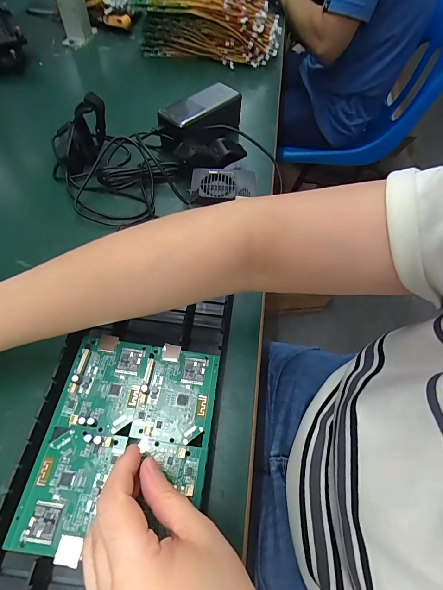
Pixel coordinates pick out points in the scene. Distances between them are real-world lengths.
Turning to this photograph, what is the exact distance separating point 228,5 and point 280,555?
0.821 meters

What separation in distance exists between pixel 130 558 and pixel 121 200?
0.375m

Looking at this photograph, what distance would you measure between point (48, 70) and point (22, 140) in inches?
6.02

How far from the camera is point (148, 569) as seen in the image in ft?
0.461

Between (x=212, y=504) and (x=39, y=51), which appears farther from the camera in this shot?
(x=39, y=51)

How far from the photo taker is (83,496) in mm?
210

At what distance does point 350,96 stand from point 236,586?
1048 mm

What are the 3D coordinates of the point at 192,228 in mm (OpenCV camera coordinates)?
(-20, -45, 210)

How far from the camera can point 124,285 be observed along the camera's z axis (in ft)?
0.717

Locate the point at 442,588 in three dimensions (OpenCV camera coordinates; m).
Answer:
(0.125, 0.166, 0.177)

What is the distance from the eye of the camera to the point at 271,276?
22.7 cm

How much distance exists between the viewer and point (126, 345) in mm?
266

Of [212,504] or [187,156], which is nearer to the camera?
[212,504]

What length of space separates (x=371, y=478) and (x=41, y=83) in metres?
0.804

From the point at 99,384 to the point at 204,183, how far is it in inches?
9.21

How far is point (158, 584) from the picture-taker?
0.453 ft

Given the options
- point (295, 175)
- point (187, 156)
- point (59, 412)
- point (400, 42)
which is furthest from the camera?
point (295, 175)

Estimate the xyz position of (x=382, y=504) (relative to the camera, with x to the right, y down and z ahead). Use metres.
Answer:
(0.114, 0.148, 0.221)

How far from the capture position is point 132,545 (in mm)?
145

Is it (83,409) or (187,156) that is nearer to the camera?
(83,409)

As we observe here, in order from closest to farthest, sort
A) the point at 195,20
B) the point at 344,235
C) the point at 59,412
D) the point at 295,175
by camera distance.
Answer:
the point at 344,235 < the point at 59,412 < the point at 195,20 < the point at 295,175

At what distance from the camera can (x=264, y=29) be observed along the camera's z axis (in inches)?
22.61

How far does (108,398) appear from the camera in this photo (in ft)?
0.800
